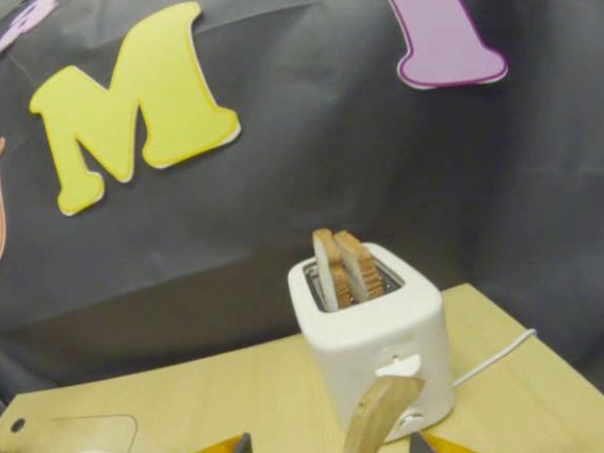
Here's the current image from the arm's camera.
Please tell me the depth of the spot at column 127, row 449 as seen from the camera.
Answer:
32.8 cm.
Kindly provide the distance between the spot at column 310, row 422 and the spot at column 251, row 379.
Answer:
14.3 cm.
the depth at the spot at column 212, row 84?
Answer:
42.0 cm.
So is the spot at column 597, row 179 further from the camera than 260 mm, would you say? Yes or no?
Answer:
Yes.
